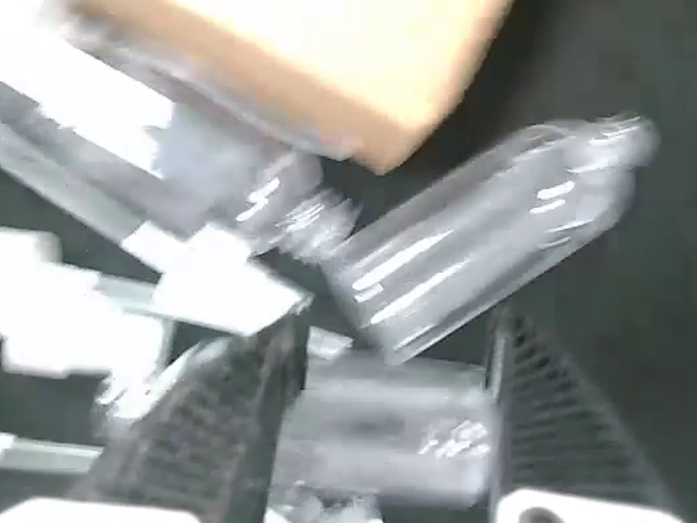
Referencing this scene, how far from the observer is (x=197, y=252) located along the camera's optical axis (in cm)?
19.9

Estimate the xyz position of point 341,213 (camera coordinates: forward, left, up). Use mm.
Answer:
(208, 3, 16)

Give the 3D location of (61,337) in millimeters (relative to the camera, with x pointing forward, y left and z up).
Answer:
(196, 91, -24)

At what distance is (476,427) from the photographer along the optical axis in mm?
196

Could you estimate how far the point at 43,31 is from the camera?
19.7cm

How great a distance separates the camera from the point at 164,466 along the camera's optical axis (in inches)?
3.52

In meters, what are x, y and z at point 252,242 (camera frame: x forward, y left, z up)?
(0.204, 0.032, 0.006)

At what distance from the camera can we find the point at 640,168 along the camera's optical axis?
8.75 inches

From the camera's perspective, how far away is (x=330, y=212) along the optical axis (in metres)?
0.208

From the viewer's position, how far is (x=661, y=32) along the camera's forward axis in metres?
0.230

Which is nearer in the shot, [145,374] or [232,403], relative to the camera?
[232,403]

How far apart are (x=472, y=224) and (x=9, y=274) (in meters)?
0.149

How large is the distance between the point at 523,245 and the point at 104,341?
0.454ft

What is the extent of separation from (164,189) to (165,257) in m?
0.022

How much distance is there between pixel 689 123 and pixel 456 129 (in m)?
0.090

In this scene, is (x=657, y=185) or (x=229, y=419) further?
(x=657, y=185)

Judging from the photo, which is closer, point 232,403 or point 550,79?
point 232,403

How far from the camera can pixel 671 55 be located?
0.752 ft

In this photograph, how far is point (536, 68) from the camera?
0.728 feet

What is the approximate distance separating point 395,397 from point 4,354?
0.126 metres

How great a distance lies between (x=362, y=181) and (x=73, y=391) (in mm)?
117
